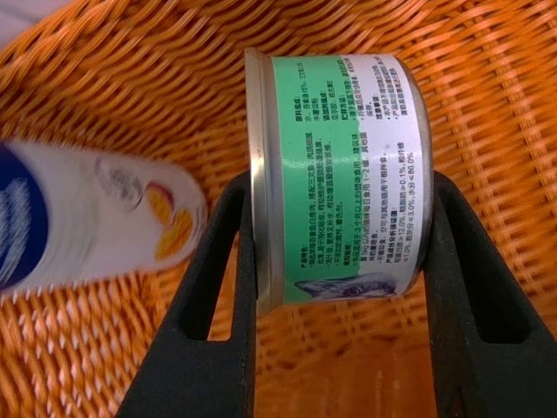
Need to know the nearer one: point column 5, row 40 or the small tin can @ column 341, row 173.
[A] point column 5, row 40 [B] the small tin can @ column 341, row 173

B

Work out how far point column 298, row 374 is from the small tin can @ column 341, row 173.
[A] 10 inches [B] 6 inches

B

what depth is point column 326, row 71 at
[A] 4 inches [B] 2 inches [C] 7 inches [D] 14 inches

A

